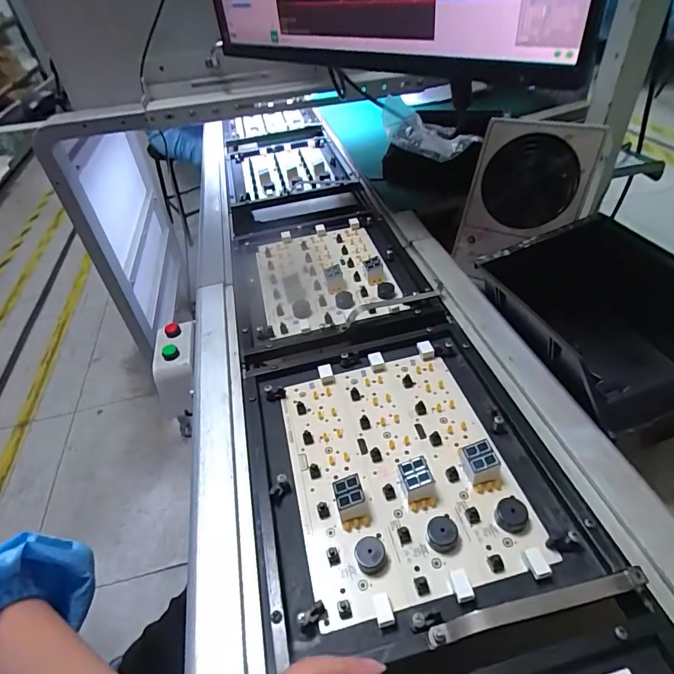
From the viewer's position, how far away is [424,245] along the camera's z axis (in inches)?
23.43

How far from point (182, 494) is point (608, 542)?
114.8cm

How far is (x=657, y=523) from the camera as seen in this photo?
0.29 meters

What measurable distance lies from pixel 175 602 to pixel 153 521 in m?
0.75

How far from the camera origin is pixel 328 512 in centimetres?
32.9

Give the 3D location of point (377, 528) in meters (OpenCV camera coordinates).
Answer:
(0.030, 0.141, 0.318)

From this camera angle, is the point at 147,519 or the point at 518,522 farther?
the point at 147,519

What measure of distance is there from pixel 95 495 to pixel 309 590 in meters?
1.17

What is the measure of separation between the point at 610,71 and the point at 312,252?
0.46m

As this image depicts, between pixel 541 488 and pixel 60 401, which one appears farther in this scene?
pixel 60 401

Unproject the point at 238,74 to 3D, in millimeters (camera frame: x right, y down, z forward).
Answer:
(-159, -427, 699)

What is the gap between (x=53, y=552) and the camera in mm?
330

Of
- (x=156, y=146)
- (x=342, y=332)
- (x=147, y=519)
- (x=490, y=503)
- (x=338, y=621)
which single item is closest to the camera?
(x=338, y=621)

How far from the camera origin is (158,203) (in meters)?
1.49

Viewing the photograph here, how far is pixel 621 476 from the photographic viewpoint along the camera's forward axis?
1.048ft

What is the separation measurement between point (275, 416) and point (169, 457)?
3.402 ft

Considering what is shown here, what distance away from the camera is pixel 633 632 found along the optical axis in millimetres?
250

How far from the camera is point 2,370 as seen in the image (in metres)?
1.64

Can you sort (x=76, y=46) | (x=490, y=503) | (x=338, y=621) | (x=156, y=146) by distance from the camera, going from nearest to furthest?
1. (x=338, y=621)
2. (x=490, y=503)
3. (x=76, y=46)
4. (x=156, y=146)

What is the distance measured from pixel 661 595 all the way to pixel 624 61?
2.071 ft

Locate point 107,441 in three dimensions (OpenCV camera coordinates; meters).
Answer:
(-0.711, 0.324, 1.335)

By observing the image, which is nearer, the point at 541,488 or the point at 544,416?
the point at 541,488

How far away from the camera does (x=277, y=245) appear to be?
634 mm
